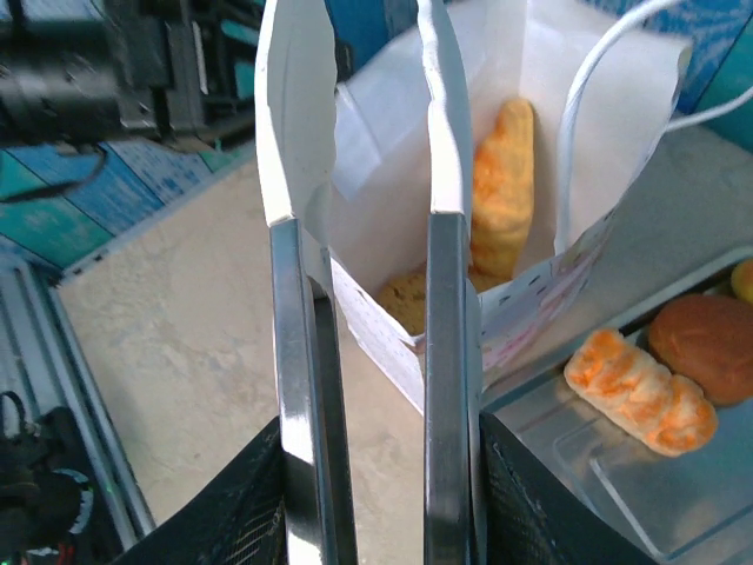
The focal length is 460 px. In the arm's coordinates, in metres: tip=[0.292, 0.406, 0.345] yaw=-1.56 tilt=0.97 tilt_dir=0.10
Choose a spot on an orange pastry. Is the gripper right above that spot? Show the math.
Orange pastry: at (502, 177)
Spot straight below the gripper: (437, 501)
Gap right in the picture ≈ 0.069 m
Gap up in the picture ≈ 0.222 m
Picture right, in the arm's axes = (cos(yaw), sin(yaw)) = (cos(-1.56), sin(-1.56)) = (0.011, -1.000)
Picture up, in the arm's axes = (-sin(yaw), cos(yaw)) = (1.000, 0.011)
Move = gap right × picture right + gap up × picture up = 0.069 × (0.011, -1.000) + 0.222 × (1.000, 0.011) = (0.223, -0.067) m
Target = tip + move = (0.292, 0.406) + (0.223, -0.067) = (0.515, 0.339) m
Distance to move = √(0.223² + (-0.067)²) = 0.233 m
Lined up (within 0.02 m)? 0.233 ≥ 0.02, so no
